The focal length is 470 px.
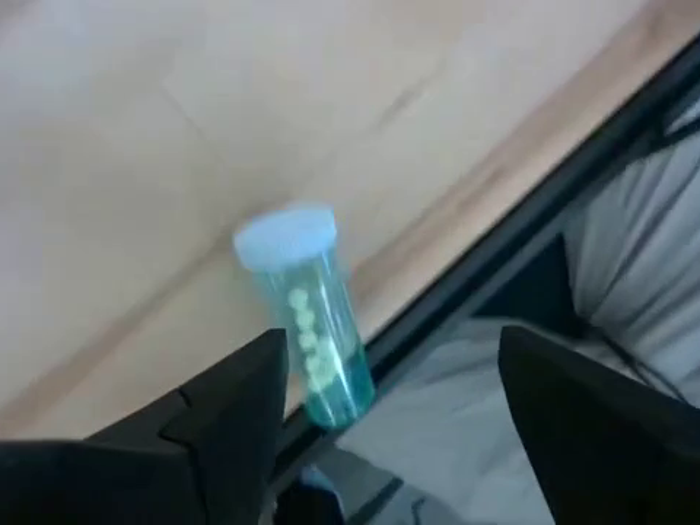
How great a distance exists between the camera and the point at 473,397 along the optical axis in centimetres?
45.3

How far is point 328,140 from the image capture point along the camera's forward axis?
0.135 m

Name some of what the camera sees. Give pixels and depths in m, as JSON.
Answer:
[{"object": "bluish bottle", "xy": [312, 312], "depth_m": 0.138}]

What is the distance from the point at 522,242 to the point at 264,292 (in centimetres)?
9.0

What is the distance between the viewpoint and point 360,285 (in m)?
0.152

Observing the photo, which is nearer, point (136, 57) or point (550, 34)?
point (136, 57)

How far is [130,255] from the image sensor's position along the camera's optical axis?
0.129 meters

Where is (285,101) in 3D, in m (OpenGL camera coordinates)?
(-0.018, 0.044, -0.129)

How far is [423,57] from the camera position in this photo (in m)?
0.136

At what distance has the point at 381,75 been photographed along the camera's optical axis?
134 mm

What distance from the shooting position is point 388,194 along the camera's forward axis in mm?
146

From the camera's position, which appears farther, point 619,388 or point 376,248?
point 376,248

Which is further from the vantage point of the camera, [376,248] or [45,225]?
[376,248]

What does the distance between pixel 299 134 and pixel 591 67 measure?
0.099 meters

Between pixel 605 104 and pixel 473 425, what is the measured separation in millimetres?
372

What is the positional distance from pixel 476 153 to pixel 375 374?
81 mm

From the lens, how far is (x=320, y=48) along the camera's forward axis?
0.416 feet

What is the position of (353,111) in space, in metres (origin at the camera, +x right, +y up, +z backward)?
(0.001, 0.043, -0.135)
